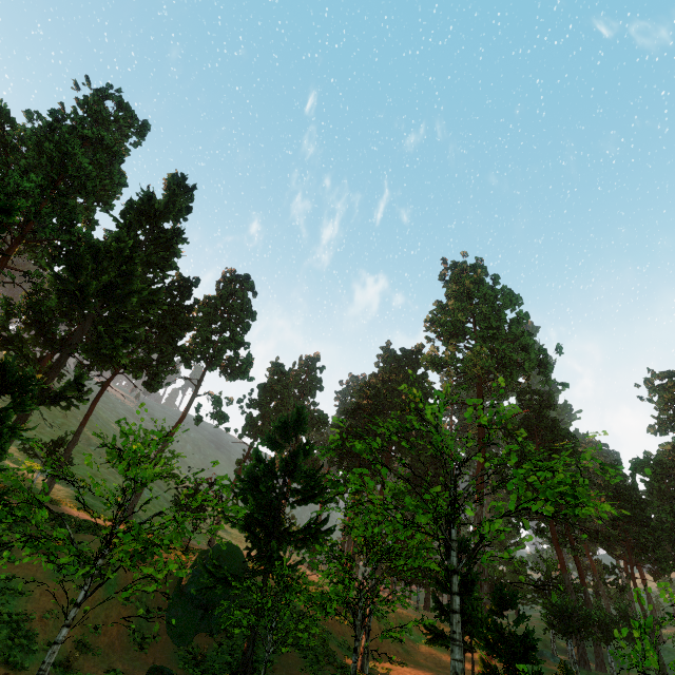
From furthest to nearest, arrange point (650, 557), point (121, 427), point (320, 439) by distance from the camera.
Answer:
1. point (320, 439)
2. point (650, 557)
3. point (121, 427)

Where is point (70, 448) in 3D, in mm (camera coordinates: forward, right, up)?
(27500, -21785, -9066)

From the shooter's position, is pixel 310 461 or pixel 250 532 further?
pixel 310 461

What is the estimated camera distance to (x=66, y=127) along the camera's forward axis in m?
27.7

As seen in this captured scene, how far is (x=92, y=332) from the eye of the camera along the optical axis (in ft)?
105

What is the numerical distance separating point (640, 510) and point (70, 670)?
2489 inches

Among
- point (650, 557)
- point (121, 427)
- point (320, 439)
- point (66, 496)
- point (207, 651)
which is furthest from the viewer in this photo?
point (320, 439)

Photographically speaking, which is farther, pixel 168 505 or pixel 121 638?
pixel 168 505

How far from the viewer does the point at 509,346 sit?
45.6 meters

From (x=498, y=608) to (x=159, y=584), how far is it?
1547 cm

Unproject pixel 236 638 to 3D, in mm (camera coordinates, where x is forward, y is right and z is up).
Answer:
(19812, -5913, -17676)

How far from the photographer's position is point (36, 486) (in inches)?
1187

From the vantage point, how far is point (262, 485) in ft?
63.6

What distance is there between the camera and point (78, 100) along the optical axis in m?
38.1

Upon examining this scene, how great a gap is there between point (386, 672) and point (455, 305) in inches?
1714

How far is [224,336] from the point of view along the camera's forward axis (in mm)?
39844

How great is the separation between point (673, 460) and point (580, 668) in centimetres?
3353

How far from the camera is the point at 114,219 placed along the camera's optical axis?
3192 centimetres

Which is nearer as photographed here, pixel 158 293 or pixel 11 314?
pixel 11 314

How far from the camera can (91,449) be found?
49.0 m

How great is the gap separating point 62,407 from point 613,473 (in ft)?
105

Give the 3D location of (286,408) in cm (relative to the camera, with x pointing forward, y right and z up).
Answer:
(4803, -728, -1013)

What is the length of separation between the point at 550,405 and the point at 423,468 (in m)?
20.3
